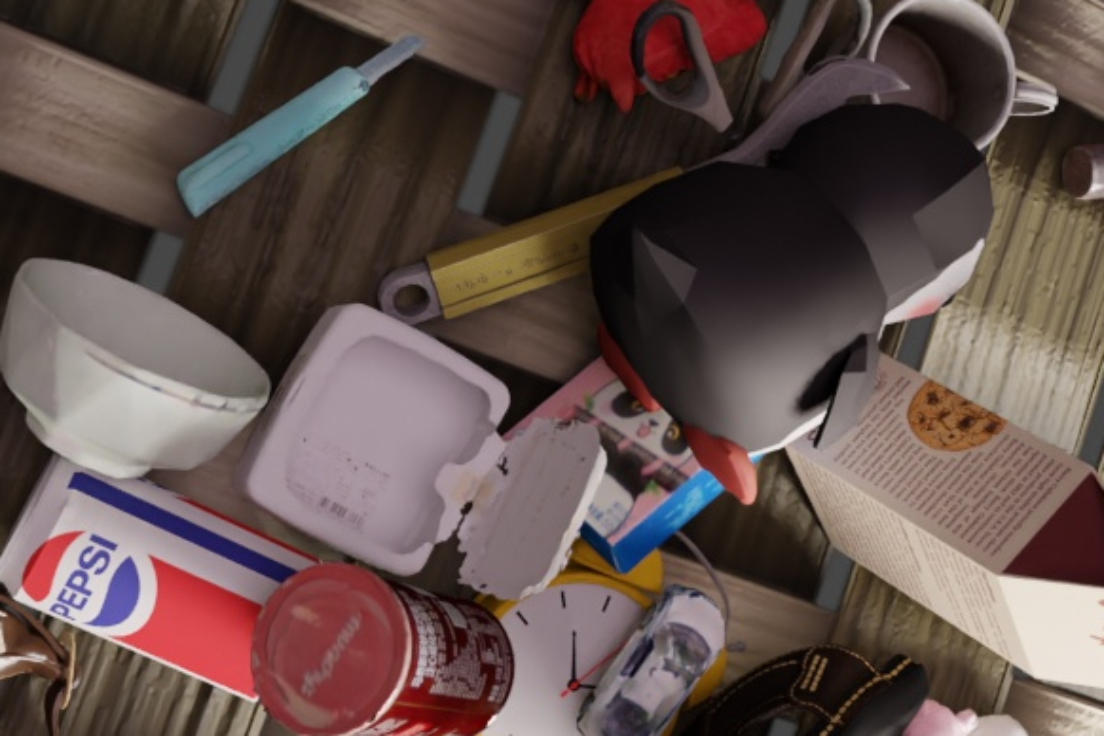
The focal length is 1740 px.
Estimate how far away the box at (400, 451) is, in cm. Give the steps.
Endpoints: (277, 390), (576, 538)
Physical span ~ 15.0 cm
Span in the image = sqrt((576 - 277)**2 + (538 - 390)**2) = 334 px
Depth = focal length * physical span / span in the image = 1740 * 15.0 / 334 = 78.1 cm
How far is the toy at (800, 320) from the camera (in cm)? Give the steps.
Endpoints: (653, 404), (940, 119)
Physical span ~ 18.1 cm
Span in the image = sqrt((940 - 653)**2 + (404 - 119)**2) = 404 px
Depth = focal length * physical span / span in the image = 1740 * 18.1 / 404 = 78.0 cm
